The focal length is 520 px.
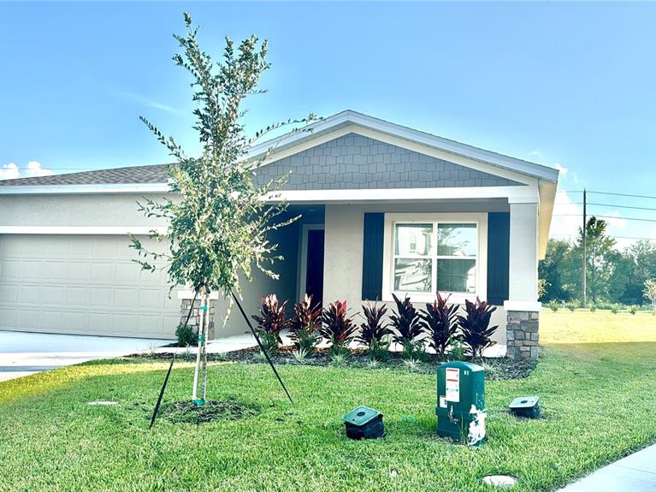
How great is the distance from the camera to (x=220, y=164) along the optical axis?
5.54 meters

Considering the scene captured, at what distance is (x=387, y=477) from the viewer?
11.4 ft

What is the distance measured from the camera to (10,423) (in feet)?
16.3

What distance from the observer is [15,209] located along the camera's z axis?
12.4 m

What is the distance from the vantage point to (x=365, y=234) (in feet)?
38.1

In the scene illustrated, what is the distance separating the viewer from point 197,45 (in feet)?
17.8

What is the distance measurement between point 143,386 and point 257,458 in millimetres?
3191

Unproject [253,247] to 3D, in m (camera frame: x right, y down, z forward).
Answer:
(-0.80, 0.02, 5.67)

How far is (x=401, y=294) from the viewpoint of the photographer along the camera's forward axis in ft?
37.2

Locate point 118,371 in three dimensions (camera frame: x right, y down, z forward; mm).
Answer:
(-2985, 1795, 7593)

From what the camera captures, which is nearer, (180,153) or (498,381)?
(180,153)

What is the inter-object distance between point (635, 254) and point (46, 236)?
41327 mm

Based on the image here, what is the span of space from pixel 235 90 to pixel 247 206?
4.06 ft

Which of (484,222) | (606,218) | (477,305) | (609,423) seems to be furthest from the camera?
(606,218)

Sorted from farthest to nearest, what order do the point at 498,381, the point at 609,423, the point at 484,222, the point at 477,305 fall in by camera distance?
the point at 484,222, the point at 477,305, the point at 498,381, the point at 609,423

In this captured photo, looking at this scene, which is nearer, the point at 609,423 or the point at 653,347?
the point at 609,423

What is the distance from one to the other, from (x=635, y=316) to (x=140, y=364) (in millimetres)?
24472

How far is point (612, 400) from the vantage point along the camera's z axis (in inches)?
234

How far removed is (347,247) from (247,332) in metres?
3.49

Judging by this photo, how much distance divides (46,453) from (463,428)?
328 centimetres

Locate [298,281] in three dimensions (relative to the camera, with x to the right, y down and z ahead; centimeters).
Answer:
(-78, 98, 1427)

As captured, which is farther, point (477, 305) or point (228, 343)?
point (228, 343)

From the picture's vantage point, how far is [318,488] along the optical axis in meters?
3.31
